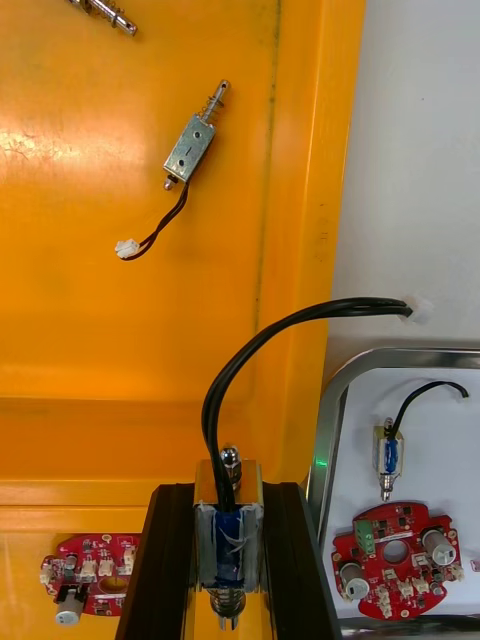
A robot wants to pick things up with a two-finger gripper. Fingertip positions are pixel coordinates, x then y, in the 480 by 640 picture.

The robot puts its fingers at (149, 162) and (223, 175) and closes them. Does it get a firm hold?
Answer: Yes

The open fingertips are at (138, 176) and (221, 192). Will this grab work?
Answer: No

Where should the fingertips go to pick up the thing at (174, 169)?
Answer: [[148, 153], [214, 186]]

